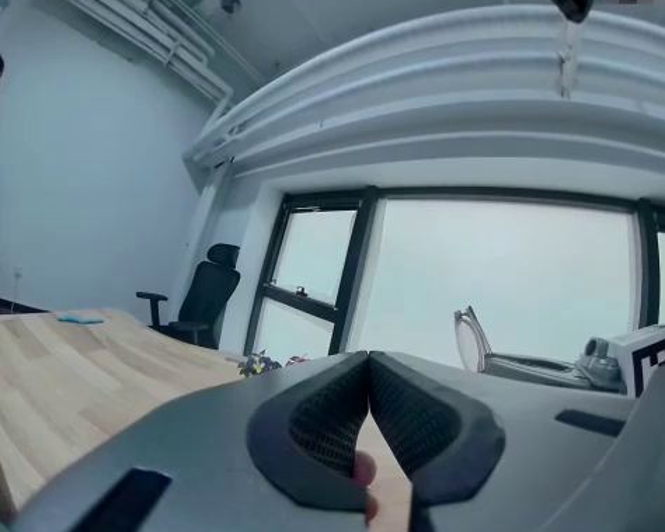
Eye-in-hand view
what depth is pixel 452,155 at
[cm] 84.3 cm.
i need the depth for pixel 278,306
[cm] It's roughly 177.8 cm from the lens.
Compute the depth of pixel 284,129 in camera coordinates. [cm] 125.1 cm.
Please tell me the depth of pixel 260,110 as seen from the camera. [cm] Maybe 112.3 cm.
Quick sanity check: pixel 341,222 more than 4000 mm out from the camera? No.
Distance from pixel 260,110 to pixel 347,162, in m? About 0.653 m.
